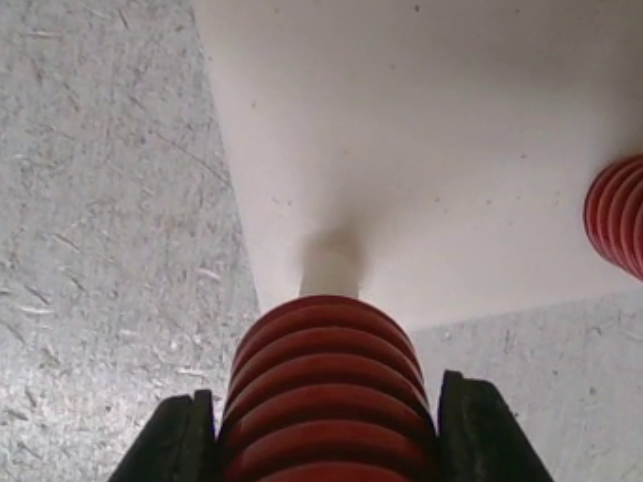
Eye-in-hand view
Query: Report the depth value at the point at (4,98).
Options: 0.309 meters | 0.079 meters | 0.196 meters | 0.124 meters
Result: 0.196 meters
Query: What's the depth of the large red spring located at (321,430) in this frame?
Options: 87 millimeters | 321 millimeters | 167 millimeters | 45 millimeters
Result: 87 millimeters
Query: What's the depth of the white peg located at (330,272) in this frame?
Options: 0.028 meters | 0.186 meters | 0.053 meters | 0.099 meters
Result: 0.186 meters
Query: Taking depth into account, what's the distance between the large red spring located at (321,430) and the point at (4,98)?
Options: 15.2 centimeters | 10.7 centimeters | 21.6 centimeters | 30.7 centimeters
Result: 15.2 centimeters
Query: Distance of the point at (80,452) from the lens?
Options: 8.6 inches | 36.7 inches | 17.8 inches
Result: 8.6 inches
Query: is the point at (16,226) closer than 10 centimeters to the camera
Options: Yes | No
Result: No
